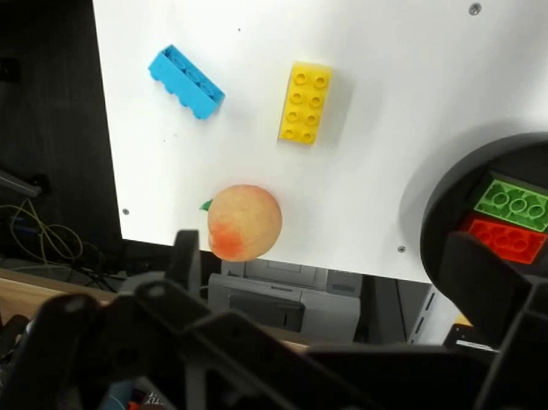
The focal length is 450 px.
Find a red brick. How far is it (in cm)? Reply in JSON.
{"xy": [507, 240], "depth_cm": 41.2}
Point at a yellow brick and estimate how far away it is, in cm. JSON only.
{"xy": [305, 104], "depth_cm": 38.0}
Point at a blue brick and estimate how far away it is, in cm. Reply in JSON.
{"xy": [187, 82], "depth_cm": 37.9}
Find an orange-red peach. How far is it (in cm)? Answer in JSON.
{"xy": [244, 224], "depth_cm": 40.3}
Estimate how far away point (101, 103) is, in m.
1.35
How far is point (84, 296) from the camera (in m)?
0.11
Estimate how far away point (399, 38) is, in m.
0.36
